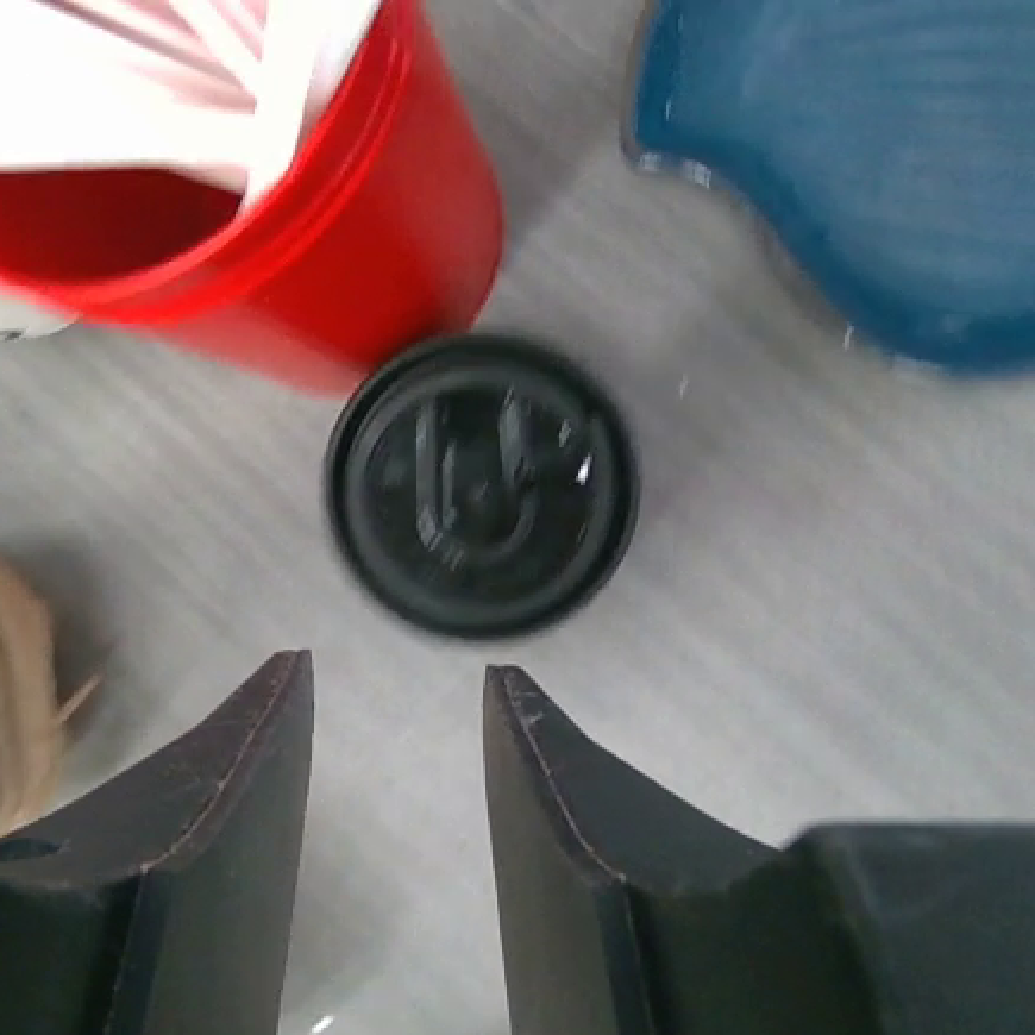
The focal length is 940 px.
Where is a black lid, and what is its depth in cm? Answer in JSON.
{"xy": [484, 481], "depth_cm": 25.9}
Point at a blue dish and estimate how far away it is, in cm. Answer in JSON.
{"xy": [955, 160], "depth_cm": 25.5}
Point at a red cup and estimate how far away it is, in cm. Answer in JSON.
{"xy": [367, 255], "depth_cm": 20.1}
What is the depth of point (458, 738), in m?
0.31
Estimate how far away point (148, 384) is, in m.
0.33
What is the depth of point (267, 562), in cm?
32.4
